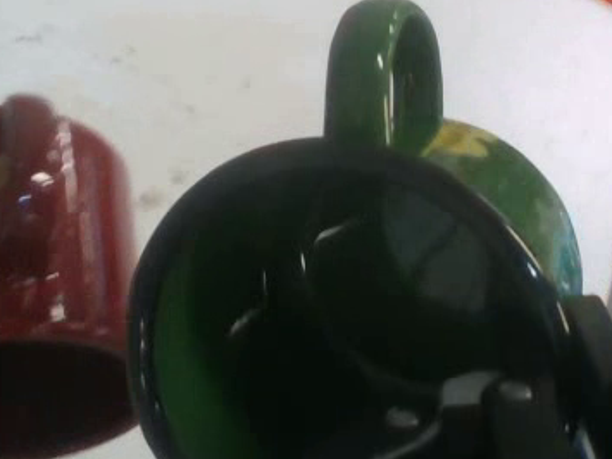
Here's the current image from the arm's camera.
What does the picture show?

A close-up from above of glossy mugs on a pale, smudged surface, with dark gripper parts at the lower right.

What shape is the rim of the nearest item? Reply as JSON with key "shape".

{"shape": "round"}

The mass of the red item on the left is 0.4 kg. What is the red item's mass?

0.4 kg

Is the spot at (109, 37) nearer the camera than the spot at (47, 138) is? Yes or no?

No

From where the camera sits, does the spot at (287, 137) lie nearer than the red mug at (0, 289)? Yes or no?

No

